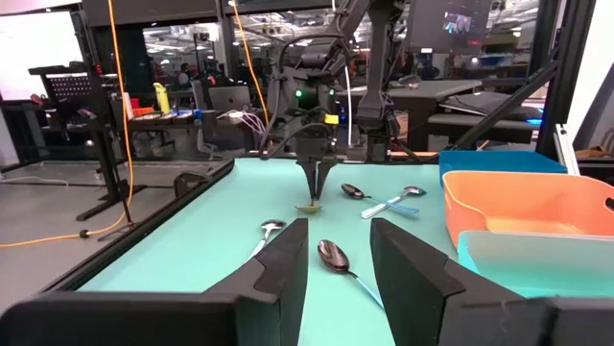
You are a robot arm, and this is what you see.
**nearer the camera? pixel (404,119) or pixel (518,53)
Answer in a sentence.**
It's pixel (404,119).

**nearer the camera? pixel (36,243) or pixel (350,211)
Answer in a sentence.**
It's pixel (350,211).

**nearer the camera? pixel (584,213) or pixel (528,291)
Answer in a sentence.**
It's pixel (528,291).

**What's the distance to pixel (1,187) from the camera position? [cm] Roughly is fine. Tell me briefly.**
About 334 cm.

